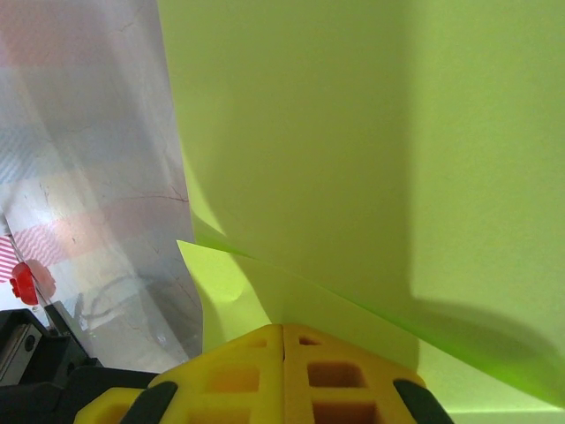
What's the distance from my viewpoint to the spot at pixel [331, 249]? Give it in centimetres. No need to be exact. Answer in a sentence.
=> The range from the camera to the spot at pixel [331, 249] is 7 centimeters.
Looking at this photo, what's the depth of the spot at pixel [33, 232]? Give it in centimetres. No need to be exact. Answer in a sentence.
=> In this image, the depth of the spot at pixel [33, 232] is roughly 37 centimeters.
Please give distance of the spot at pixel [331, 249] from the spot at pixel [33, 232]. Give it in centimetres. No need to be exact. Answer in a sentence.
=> In the real scene, the spot at pixel [331, 249] and the spot at pixel [33, 232] are separated by 40 centimeters, point to point.
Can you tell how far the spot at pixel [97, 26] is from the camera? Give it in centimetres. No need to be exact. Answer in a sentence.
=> The range from the camera to the spot at pixel [97, 26] is 12 centimeters.
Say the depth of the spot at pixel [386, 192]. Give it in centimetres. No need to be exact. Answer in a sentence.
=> The z-distance from the camera to the spot at pixel [386, 192] is 6 centimeters.
